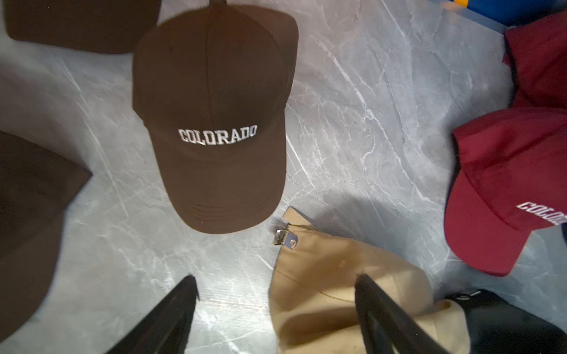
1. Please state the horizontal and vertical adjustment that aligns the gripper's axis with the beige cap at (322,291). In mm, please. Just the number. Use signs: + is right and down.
(46, 108)
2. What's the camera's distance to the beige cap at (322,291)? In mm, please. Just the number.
206
